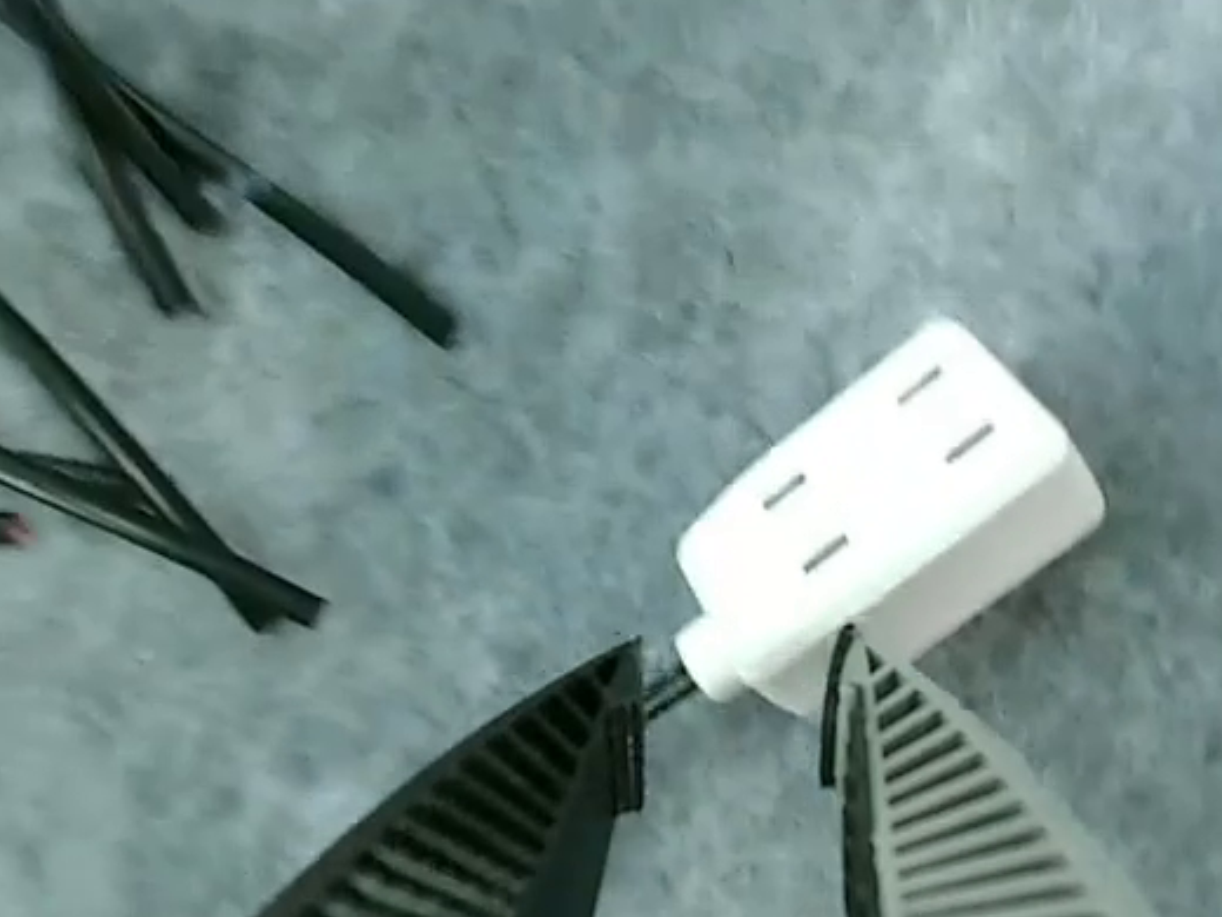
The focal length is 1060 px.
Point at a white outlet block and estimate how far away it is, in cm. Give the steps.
Location: (934, 487)
Opposite edges: (695, 678), (1040, 402)
Apparent span = √((1040 − 695)² + (678 − 402)²) = 442 px
Physical span ≈ 5.7 cm
Distance from the camera = focal length × physical span ÷ apparent span = 1060 × 5.7 ÷ 442 = 13.7 cm
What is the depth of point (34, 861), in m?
0.18
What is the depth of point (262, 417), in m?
0.16
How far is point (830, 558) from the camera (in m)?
0.14
